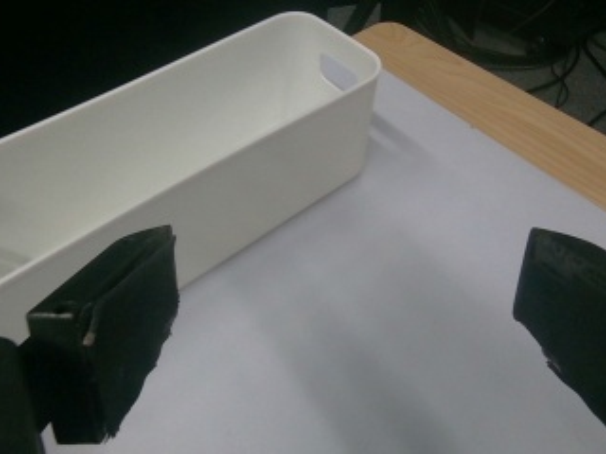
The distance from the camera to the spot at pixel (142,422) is 22.9 cm.
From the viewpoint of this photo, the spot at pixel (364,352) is 24.5 cm away.
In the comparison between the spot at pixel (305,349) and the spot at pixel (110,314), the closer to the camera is the spot at pixel (110,314).
